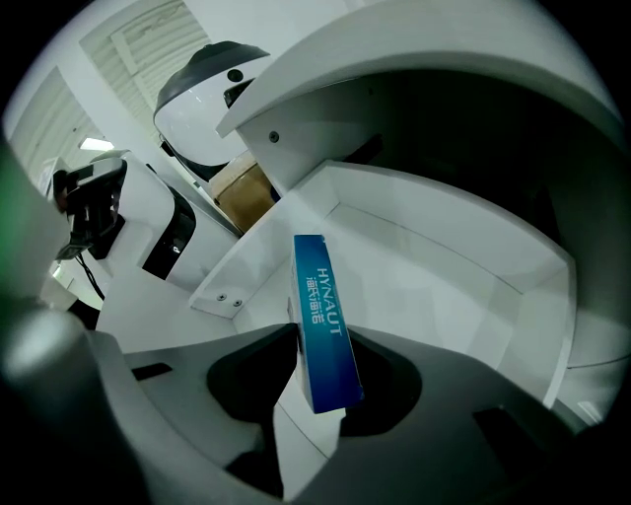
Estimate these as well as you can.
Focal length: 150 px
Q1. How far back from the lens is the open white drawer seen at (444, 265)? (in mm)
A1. 147 mm

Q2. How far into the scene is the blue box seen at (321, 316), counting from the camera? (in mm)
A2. 83 mm

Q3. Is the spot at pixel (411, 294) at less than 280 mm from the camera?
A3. yes

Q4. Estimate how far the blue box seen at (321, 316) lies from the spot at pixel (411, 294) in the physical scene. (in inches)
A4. 4.9 in

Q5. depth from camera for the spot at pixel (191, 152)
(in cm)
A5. 37.0 cm

